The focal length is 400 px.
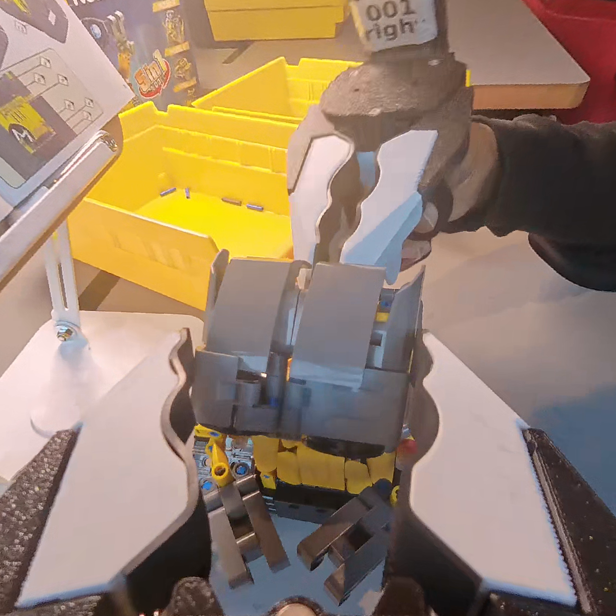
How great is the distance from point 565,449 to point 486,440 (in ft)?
0.794

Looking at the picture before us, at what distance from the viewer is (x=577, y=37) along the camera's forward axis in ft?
3.084

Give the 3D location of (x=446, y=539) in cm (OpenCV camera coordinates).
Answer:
(2.3, 3.9, 6.2)

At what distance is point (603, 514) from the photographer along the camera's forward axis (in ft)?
0.217

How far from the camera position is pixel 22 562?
58 millimetres

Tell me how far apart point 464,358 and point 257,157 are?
13.17 inches

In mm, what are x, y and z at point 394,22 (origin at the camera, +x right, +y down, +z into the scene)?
(44, -140, 233)

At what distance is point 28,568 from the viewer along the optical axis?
57 mm

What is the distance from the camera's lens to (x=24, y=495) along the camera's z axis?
0.069 metres

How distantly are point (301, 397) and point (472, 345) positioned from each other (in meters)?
0.260

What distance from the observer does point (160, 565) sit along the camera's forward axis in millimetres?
59

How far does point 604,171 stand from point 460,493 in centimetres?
35.5

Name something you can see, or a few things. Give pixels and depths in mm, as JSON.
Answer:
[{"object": "white stand", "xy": [5, 254], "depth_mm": 188}, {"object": "grey table", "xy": [582, 387], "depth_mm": 306}, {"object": "grey-and-yellow brick-built vehicle model", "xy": [303, 392], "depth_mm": 132}]

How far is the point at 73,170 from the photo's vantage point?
0.243m

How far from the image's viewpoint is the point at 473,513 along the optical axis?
6.7cm
